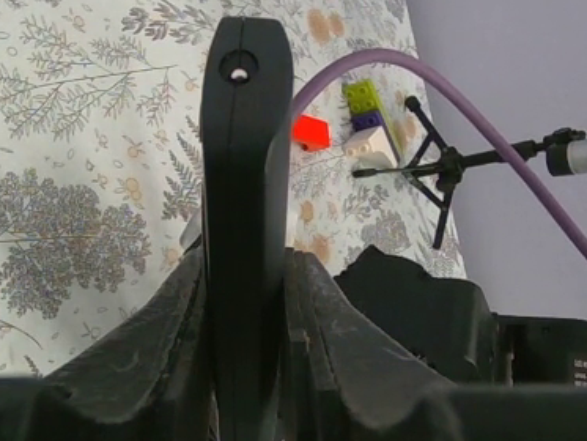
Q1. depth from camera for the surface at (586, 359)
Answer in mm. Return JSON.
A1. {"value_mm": 318}

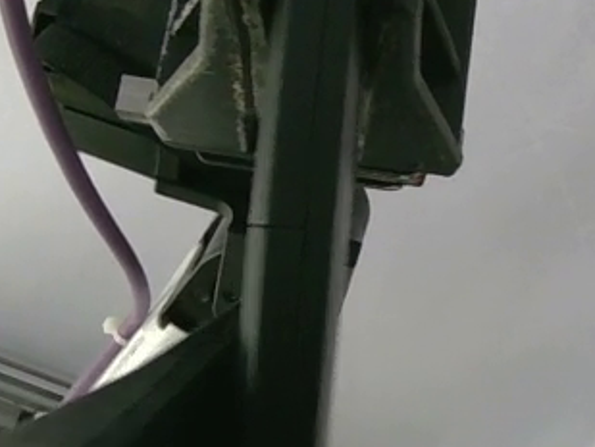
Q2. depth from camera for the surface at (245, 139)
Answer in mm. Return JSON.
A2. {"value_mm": 176}

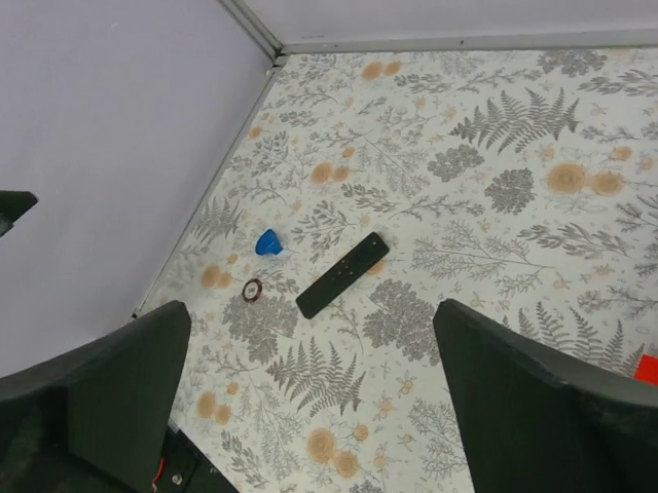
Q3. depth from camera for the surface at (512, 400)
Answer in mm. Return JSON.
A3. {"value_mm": 92}

